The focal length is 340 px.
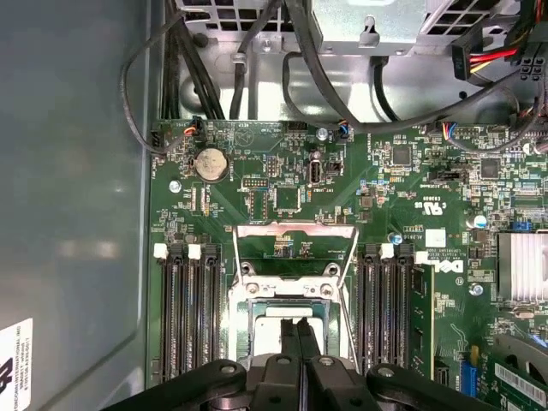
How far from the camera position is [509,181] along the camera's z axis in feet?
0.71

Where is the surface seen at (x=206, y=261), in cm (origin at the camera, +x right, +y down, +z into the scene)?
(-3.9, 3.0, 20.5)

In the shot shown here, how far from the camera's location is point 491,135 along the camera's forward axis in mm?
219

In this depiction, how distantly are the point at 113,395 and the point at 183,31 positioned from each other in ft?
0.72

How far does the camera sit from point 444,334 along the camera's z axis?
0.704 feet

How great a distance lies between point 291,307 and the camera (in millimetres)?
208

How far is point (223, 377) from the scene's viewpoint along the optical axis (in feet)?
0.34

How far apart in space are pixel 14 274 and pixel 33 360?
0.03 m

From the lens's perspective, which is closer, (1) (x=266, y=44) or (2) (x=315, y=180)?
(2) (x=315, y=180)

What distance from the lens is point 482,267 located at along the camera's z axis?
0.22m

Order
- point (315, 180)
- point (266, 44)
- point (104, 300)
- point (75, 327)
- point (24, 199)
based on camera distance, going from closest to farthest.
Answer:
point (24, 199), point (75, 327), point (104, 300), point (315, 180), point (266, 44)

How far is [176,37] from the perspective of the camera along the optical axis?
22.4 centimetres

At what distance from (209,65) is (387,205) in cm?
15.5

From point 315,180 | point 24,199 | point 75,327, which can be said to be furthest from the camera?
point 315,180

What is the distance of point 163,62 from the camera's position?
9.17 inches

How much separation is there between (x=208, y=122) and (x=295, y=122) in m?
0.06

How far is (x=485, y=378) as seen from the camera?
0.635 ft

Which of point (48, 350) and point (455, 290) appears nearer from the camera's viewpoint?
point (48, 350)

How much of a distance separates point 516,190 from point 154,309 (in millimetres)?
244

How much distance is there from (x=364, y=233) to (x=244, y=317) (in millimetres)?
92

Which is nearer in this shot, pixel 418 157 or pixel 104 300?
pixel 104 300

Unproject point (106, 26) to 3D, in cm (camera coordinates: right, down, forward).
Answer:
(-7.9, -8.8, 16.0)

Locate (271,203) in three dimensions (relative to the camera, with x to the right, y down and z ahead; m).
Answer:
(-0.001, -0.005, 0.217)
